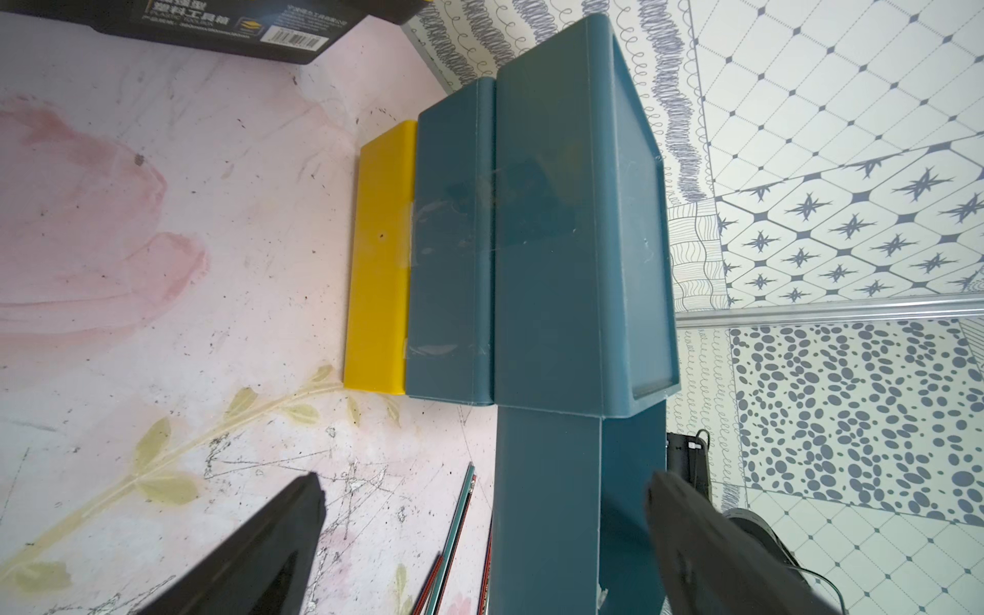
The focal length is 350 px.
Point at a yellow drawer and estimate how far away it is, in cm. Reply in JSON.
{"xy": [380, 254], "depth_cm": 27.1}
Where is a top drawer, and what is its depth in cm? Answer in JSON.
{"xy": [549, 505], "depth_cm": 17.2}
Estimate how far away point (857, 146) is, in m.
0.43
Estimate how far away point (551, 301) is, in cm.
18.1
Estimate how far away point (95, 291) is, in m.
0.18
